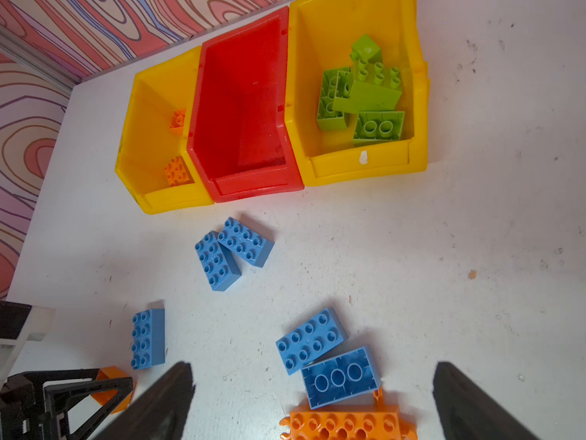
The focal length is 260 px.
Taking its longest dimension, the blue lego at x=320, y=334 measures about 66 millimetres.
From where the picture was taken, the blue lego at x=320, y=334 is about 246 millimetres away.
